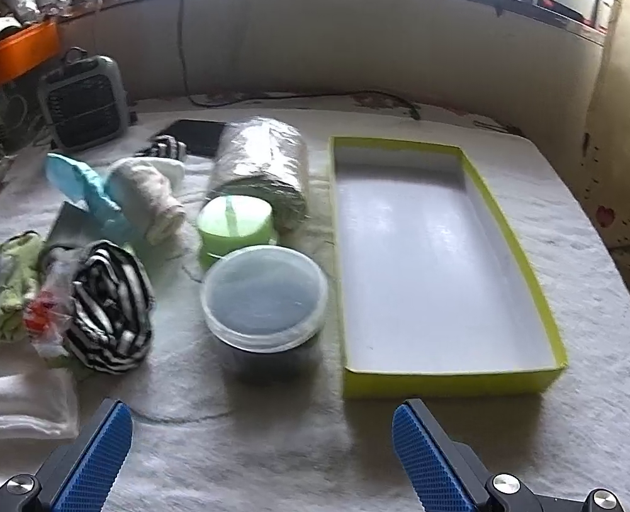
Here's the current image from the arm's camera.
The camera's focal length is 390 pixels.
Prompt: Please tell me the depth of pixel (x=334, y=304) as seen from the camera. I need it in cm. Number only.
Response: 27.8

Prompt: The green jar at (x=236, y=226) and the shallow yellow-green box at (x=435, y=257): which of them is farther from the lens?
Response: shallow yellow-green box

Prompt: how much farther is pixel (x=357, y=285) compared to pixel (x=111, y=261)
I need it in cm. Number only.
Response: 4.9

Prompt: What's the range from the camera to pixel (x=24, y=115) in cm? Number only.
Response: 53.2

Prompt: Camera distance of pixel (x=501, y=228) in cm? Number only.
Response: 31.4

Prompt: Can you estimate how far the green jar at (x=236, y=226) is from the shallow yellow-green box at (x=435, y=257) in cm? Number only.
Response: 16.7

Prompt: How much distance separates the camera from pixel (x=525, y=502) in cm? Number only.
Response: 6.2

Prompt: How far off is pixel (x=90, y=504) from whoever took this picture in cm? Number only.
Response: 6.6

